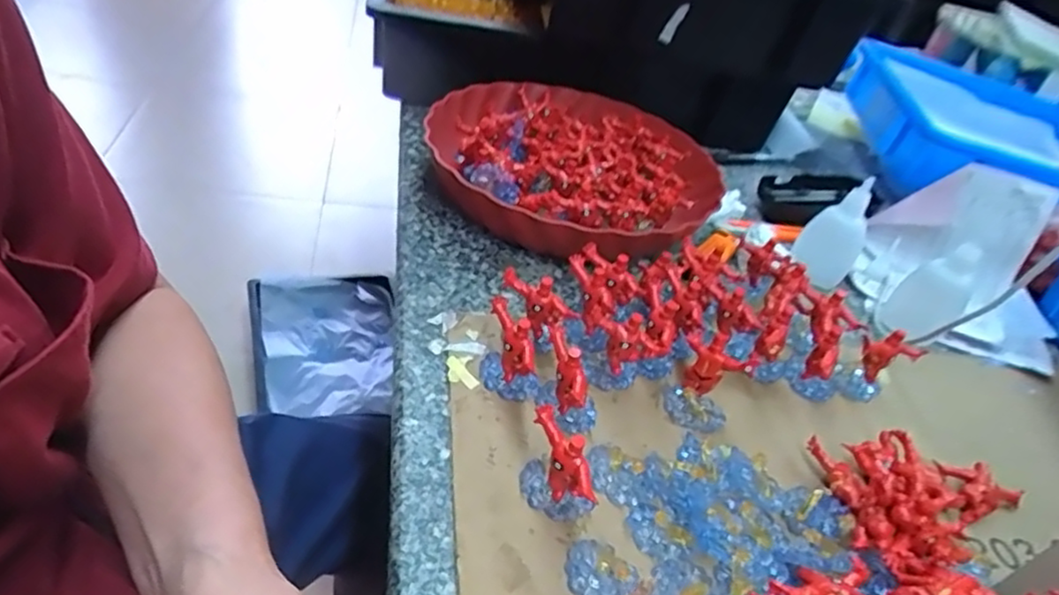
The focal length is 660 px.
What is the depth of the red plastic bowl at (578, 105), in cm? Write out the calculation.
Edges: (424, 140), (720, 205)
Physical span ≈ 25.2 cm
Span in pixels = √((720 - 424)² + (205 - 140)²) = 303 px
Distance from the camera = focal length · physical span / span in pixels = 660 · 25.2 / 303 = 54.9 cm
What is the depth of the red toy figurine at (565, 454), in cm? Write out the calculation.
Edges: (537, 405), (595, 502)
Physical span ≈ 5.5 cm
Span in pixels = √((595 - 537)² + (502 - 405)²) = 113 px
Distance from the camera = focal length · physical span / span in pixels = 660 · 5.5 / 113 = 32.1 cm
